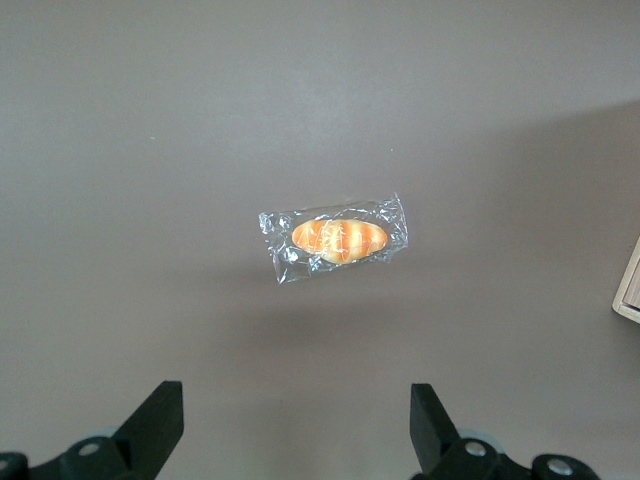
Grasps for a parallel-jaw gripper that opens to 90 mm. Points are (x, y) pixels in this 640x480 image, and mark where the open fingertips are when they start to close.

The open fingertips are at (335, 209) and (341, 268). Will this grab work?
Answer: Yes

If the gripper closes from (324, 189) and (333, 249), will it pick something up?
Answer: No

